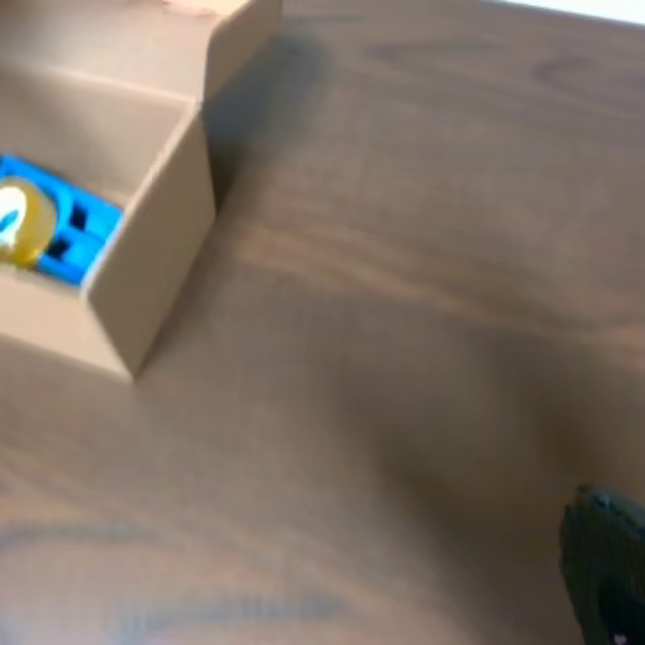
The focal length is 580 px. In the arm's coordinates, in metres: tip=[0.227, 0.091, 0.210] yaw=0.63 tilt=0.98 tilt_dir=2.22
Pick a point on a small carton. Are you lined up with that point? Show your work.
Small carton: pixel (68, 83)
Spot straight below the gripper: (287, 626)
Gap right in the picture ≈ -0.126 m
Gap up in the picture ≈ 0.279 m
Picture right, in the arm's axes = (cos(yaw), sin(yaw)) = (cos(0.63), sin(0.63)) = (0.808, 0.589)
Picture up, in the arm's axes = (-sin(yaw), cos(yaw)) = (-0.589, 0.808)
Move = gap right × picture right + gap up × picture up = -0.126 × (0.808, 0.589) + 0.279 × (-0.589, 0.808) = (-0.266, 0.151) m
New position = tip + move = (0.227, 0.091) + (-0.266, 0.151) = (-0.039, 0.242) m
Length of the move = √((-0.266)² + 0.151²) = 0.306 m
Lined up (within 0.02 m)? 0.306 ≥ 0.02, so no
